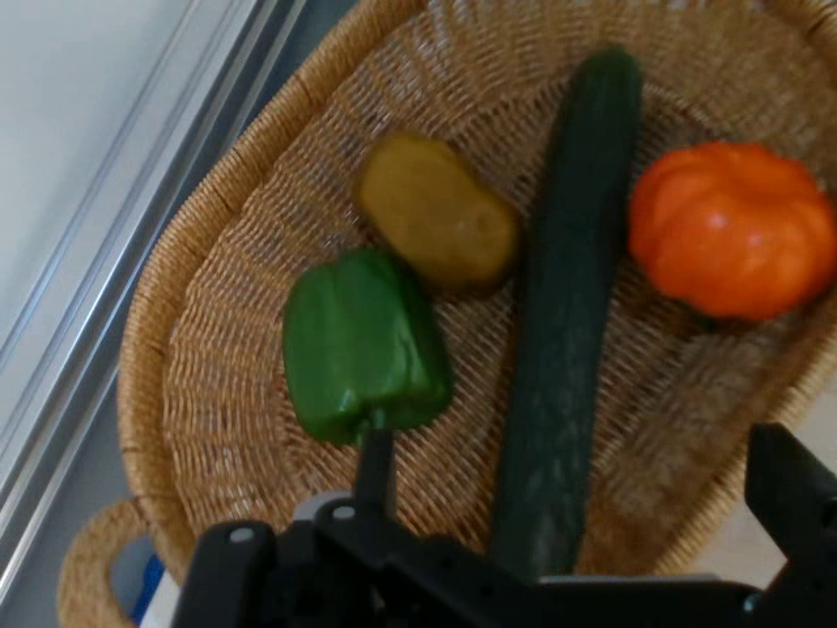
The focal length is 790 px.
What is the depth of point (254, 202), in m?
0.395
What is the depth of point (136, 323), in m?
0.364
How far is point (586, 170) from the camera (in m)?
0.358
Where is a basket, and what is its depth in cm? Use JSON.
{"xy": [196, 340], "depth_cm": 39.2}
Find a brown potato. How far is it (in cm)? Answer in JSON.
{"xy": [438, 230], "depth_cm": 36.0}
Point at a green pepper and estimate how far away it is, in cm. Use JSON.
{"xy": [364, 346], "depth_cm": 33.5}
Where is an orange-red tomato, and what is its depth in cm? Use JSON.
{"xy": [733, 230], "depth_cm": 30.5}
